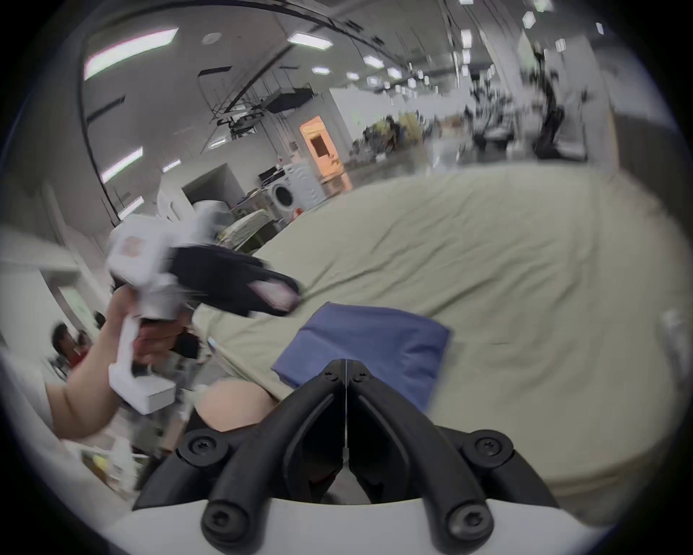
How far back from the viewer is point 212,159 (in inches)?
209.29

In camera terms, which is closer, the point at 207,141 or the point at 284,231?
the point at 284,231

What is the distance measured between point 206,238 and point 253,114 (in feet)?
27.932

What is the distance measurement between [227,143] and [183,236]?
836.6 centimetres

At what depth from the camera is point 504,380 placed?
17.0 cm

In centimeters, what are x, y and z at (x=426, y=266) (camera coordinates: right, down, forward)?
(15.7, -2.2, 38.4)

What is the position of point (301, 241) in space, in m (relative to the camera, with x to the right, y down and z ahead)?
(-0.181, -0.150, 0.821)

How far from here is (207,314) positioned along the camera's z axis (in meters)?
0.644

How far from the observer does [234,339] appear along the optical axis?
46.2 centimetres

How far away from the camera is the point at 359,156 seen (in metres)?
6.204

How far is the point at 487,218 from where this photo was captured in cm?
42.3

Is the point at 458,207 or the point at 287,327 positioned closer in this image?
the point at 287,327

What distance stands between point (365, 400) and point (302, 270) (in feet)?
1.784

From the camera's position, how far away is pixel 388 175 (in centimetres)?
351.5

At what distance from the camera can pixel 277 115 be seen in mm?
6144

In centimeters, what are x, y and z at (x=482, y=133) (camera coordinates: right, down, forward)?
(244.0, -258.4, 254.1)

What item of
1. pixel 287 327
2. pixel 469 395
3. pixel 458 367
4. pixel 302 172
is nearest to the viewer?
pixel 469 395

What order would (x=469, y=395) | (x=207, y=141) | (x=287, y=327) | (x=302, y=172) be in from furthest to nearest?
(x=207, y=141) → (x=302, y=172) → (x=287, y=327) → (x=469, y=395)

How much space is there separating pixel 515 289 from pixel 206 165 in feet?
26.102

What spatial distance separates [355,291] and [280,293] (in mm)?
263

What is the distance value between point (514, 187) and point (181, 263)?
0.838 meters

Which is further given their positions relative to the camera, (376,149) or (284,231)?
(376,149)

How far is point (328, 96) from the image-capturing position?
5.330 meters
